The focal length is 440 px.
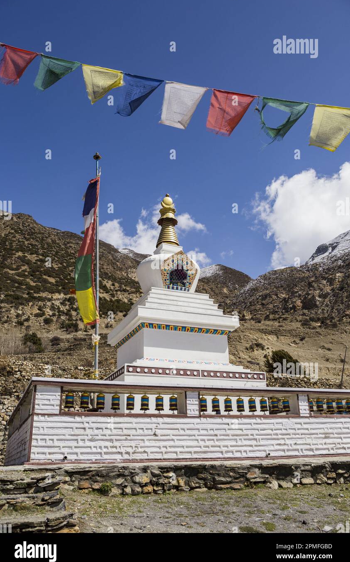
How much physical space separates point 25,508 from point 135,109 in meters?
7.29

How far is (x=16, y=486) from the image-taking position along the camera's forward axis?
19.5 feet

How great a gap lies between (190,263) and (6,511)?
9681 millimetres

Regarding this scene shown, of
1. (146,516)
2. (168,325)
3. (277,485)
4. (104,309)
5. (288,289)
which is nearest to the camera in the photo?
(146,516)

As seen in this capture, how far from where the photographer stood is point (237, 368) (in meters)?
11.6

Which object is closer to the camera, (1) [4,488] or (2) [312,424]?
(1) [4,488]

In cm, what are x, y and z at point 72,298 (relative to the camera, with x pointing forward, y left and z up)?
(4833, 1136, -198)

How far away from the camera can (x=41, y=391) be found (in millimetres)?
7756

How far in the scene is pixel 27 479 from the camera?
19.9 feet

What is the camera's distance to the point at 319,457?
9096 mm

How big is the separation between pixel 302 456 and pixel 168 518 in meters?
4.40

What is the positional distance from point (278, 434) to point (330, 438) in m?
1.38

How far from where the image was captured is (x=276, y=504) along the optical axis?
660cm

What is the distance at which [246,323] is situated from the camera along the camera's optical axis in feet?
163

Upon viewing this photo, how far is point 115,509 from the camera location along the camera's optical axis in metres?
6.01

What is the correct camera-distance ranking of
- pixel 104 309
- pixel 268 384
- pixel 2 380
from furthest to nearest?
pixel 104 309 → pixel 268 384 → pixel 2 380

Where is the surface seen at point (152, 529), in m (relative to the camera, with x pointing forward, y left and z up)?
(5.19, 0.27, -2.96)

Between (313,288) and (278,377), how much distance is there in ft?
123

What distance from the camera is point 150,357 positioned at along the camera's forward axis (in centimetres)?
1141

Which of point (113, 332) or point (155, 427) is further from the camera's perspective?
point (113, 332)

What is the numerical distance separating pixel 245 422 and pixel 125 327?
4.86m

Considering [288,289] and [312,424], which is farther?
[288,289]
